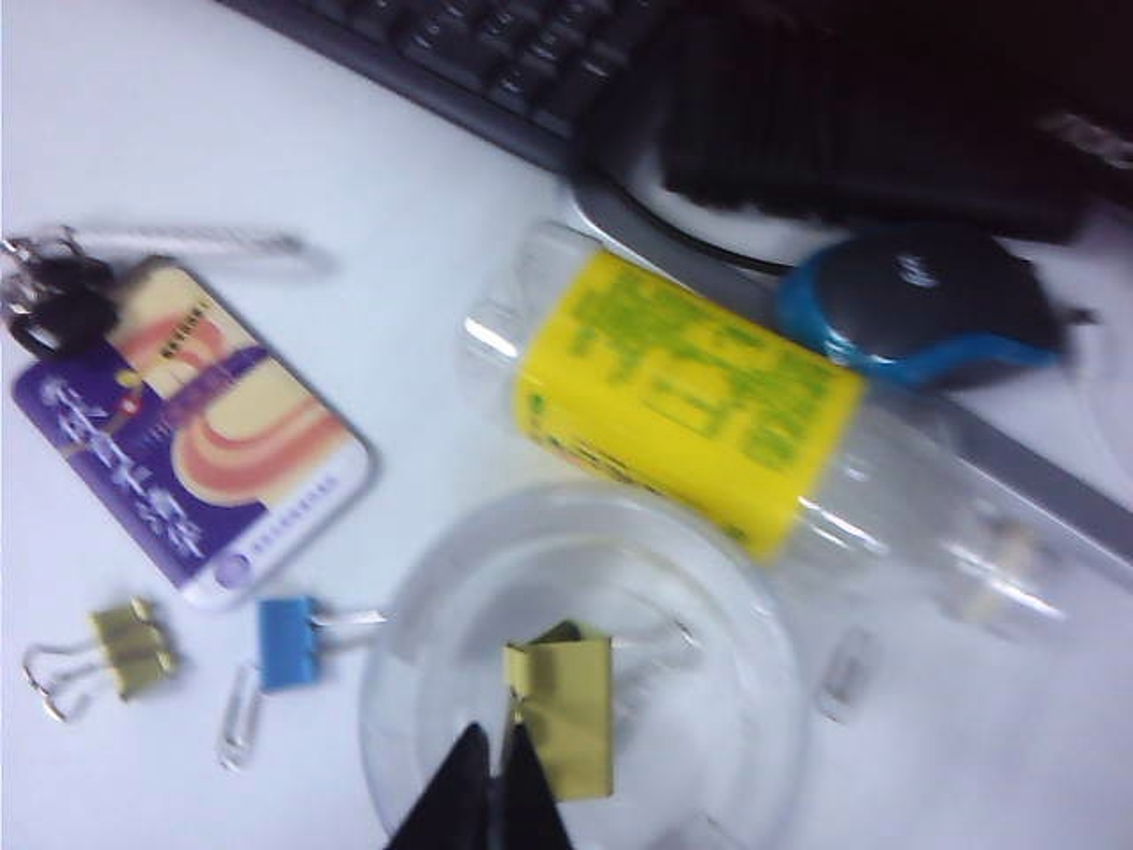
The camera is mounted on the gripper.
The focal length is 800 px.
(1) Does the width of the blue-and-black computer mouse exceed 2.4 cm?
Solution: yep
(2) Let me know the length of the blue-and-black computer mouse. I need it in centimeters.
Solution: approximately 9.1 cm
(3) Depth estimate for the loose silver paper clip @ <238, 716>, please. I need it in centimeters.
Solution: approximately 23.4 cm
(4) how far is it the blue-and-black computer mouse @ <921, 301> to the small blue binder clip @ <287, 641>
I need it in centimeters.
Solution: approximately 21.1 cm
(5) Quick one: the dark keyboard or the small blue binder clip @ <287, 641>, which is farther out from the camera?
Solution: the dark keyboard
